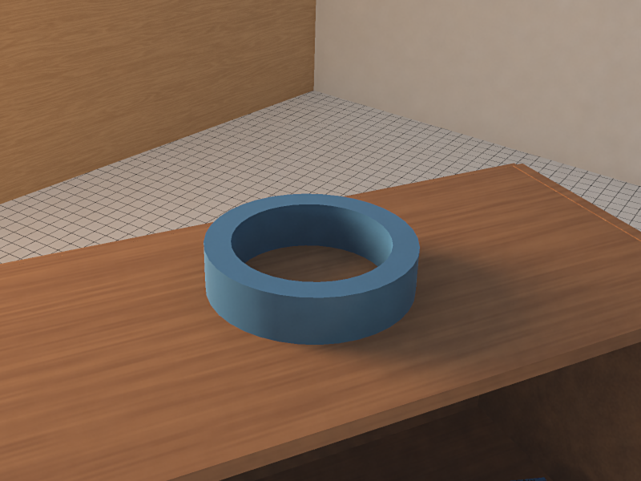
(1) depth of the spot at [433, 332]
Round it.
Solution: The depth of the spot at [433, 332] is 38 cm.
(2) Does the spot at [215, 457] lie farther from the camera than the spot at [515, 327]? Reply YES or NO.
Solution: NO
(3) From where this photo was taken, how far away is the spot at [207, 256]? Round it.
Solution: Seen from the camera, the spot at [207, 256] lies at a depth of 38 cm.
